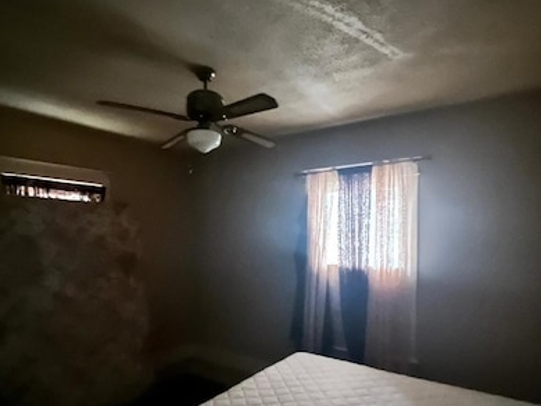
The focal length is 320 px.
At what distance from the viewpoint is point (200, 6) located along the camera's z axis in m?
1.37

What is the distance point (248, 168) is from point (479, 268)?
7.52ft

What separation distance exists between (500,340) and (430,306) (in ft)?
1.56

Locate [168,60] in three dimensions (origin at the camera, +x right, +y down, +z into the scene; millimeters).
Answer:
(-544, -735, 1797)

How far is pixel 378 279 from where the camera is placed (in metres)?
2.63

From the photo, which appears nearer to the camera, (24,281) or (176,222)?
(24,281)

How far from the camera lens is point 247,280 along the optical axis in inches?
135

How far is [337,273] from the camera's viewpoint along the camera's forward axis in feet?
9.33

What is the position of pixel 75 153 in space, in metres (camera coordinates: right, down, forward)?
(-1.78, -0.42, 2.96)

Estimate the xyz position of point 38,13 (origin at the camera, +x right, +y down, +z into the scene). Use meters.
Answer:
(-0.96, -0.77, 1.41)

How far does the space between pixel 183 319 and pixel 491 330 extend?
9.93ft

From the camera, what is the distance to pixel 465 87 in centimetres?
222

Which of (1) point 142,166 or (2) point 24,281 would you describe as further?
(1) point 142,166

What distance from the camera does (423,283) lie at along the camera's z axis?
2.49m

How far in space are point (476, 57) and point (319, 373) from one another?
6.73ft

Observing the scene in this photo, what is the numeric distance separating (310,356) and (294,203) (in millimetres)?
1460

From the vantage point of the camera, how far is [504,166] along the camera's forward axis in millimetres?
2308

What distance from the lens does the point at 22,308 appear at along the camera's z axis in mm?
2103

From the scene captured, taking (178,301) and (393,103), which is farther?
(178,301)

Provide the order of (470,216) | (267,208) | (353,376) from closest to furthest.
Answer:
(353,376)
(470,216)
(267,208)

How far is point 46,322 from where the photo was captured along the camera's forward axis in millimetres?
2181

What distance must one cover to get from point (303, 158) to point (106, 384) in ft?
8.56

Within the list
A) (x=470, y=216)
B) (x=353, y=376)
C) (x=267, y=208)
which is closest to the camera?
(x=353, y=376)
